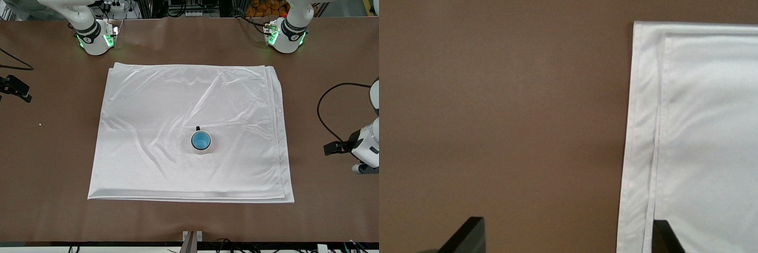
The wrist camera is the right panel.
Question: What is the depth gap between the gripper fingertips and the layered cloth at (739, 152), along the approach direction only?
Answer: 0.269 m.

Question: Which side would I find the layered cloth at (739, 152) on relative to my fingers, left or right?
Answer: right

